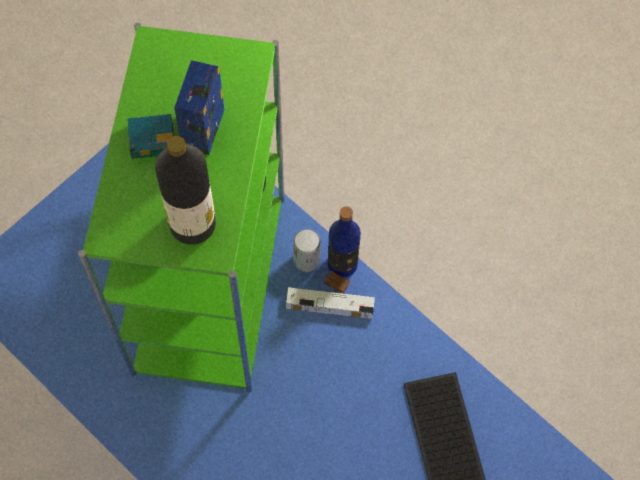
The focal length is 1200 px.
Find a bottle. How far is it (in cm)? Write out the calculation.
Position in the image: (186, 191)
Opposite edges: (162, 195), (209, 184)
Size in the image = sqrt((209 - 162)**2 + (195 - 184)**2) = 48 px
True size ~ 8.3 cm
Distance from the camera = focal length * true size / size in the image = 1200 * 8.3 / 48 = 207.5 cm
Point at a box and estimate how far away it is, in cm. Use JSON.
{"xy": [200, 106], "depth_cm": 218.2}
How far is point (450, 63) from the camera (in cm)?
434.2
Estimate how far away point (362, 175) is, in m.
4.15
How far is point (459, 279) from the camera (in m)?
4.00
